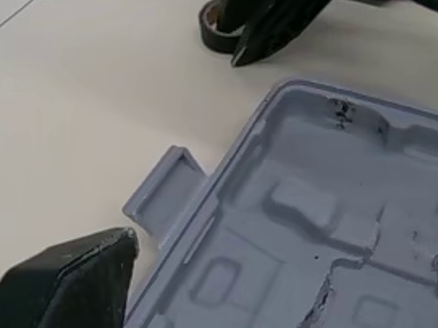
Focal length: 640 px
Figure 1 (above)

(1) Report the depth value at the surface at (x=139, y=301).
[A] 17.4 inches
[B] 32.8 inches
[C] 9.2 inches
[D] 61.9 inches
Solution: C
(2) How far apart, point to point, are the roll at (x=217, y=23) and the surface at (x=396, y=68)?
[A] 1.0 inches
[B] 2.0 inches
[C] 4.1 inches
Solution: C
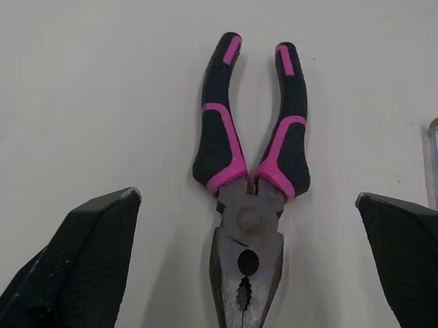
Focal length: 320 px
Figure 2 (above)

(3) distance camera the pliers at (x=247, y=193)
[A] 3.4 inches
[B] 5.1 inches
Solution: B
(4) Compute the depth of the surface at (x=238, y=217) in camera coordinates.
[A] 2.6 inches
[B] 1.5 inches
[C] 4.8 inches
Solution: C
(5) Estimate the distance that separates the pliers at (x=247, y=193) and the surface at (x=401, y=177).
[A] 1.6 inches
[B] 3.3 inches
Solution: B
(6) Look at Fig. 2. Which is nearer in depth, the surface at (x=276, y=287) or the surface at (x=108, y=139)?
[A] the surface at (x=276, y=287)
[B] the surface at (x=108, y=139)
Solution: A
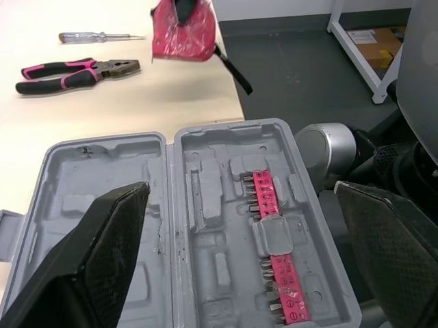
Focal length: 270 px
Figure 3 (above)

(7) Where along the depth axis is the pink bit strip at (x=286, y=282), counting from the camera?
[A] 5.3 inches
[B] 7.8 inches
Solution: B
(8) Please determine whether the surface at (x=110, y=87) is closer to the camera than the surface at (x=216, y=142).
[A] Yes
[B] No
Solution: B
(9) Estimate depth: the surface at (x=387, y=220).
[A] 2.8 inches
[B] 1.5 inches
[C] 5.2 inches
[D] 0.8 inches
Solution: A
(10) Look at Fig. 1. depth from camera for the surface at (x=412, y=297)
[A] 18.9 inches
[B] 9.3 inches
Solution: B
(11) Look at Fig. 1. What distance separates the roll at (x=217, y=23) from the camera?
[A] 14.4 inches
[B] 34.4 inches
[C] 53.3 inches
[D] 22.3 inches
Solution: A
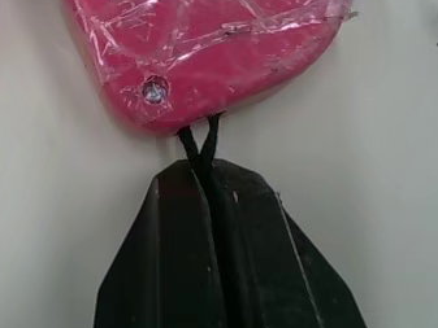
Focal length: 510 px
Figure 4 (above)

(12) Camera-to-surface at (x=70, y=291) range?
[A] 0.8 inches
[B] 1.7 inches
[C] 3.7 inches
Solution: C
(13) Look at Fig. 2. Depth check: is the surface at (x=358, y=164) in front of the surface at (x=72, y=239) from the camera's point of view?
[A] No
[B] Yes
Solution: A
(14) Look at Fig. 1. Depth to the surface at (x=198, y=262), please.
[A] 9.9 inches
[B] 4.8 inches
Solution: A
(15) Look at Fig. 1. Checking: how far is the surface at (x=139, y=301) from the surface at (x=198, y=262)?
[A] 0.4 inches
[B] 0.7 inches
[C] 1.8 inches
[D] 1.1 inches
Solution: D
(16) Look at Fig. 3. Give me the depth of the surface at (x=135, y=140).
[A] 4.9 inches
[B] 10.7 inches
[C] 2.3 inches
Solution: B
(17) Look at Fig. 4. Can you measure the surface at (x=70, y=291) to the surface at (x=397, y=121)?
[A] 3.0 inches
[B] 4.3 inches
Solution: A
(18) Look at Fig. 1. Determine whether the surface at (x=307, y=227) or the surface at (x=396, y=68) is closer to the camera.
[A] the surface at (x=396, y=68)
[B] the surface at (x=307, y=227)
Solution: B
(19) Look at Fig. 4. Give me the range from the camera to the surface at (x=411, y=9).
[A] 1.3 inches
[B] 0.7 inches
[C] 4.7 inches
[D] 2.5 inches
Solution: C
